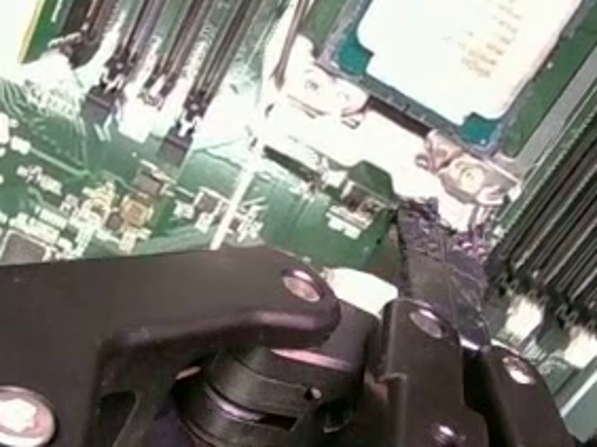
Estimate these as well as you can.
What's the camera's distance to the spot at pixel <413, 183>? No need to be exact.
The camera is 9 in from the spot at pixel <413, 183>.
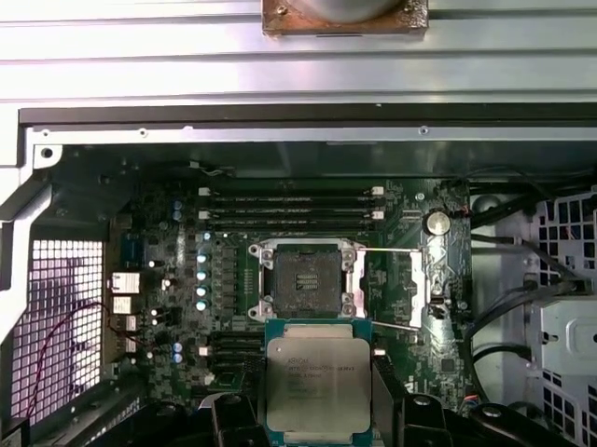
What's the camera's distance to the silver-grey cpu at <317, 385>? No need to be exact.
The camera is 6 in from the silver-grey cpu at <317, 385>.
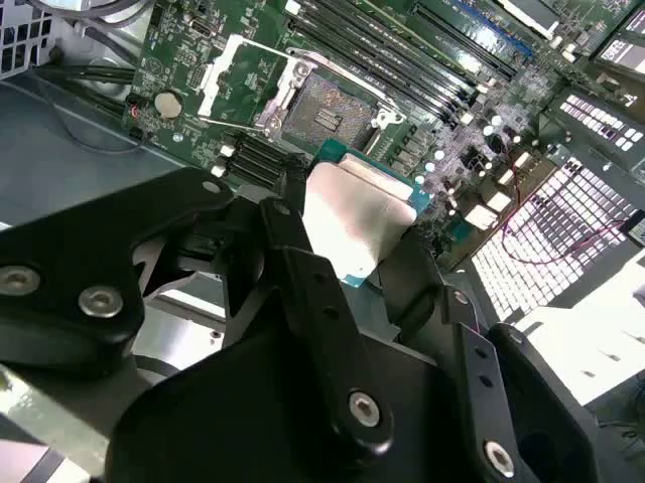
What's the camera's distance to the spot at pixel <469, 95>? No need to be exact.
The camera is 12 in from the spot at pixel <469, 95>.
